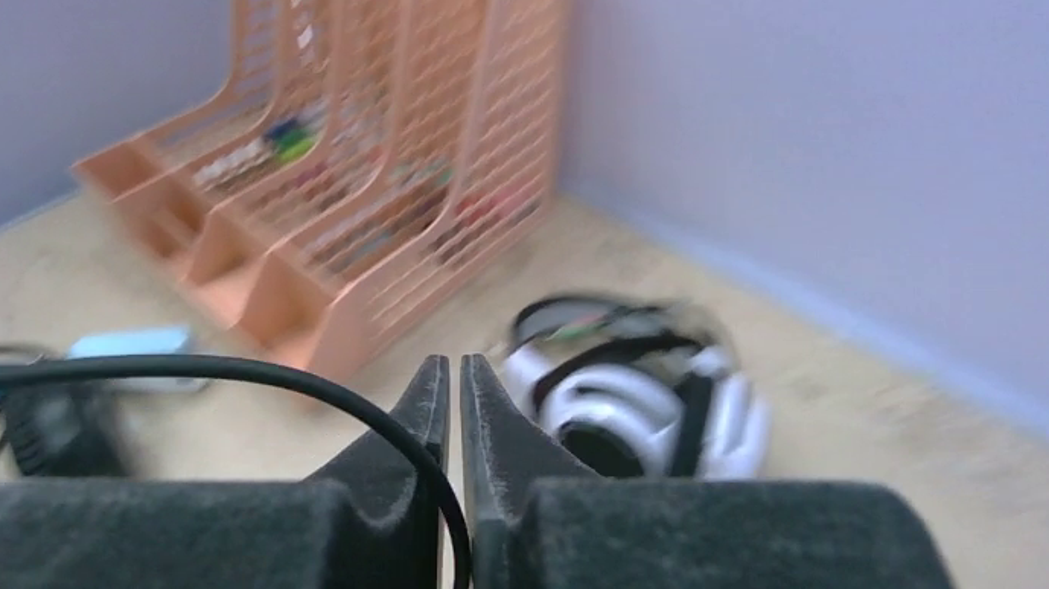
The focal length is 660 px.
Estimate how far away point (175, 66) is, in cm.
80.5
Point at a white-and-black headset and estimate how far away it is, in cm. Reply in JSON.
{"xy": [652, 423], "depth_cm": 40.3}
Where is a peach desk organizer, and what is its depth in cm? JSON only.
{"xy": [317, 235], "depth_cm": 55.1}
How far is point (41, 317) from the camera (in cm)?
60.0
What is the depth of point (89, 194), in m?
0.73
